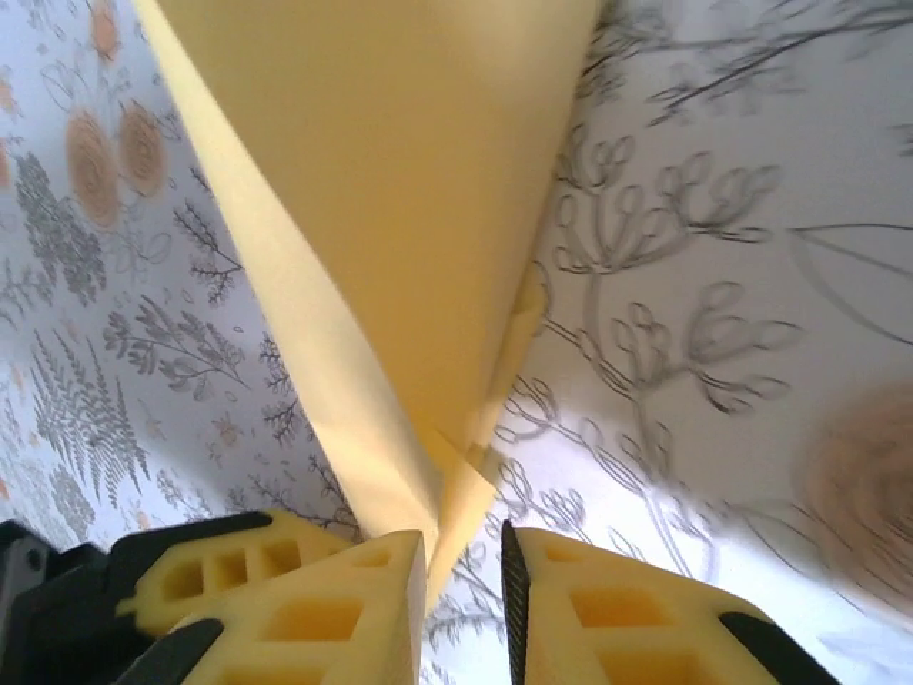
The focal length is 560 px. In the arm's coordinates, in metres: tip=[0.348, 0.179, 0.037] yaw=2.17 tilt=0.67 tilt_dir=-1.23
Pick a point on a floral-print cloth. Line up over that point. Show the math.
Floral-print cloth: at (723, 256)
Spot straight below the gripper: (551, 481)
Offset right in the picture ~ 0.029 m
Offset up in the picture ~ 0.048 m
Picture right, in the arm's axes = (cos(yaw), sin(yaw)) = (cos(2.17), sin(2.17)) = (-0.564, 0.826)
Picture up, in the arm's axes = (-sin(yaw), cos(yaw)) = (-0.826, -0.564)
Move = offset right * picture right + offset up * picture up = 0.029 * (-0.564, 0.826) + 0.048 * (-0.826, -0.564) = (-0.056, -0.003) m
Target = tip + move = (0.348, 0.179) + (-0.056, -0.003) = (0.292, 0.176) m
Distance to move = sqrt((-0.056)**2 + (-0.003)**2) = 0.056 m
Lined up before moving (within 0.02 m)? 0.056 >= 0.02, so no
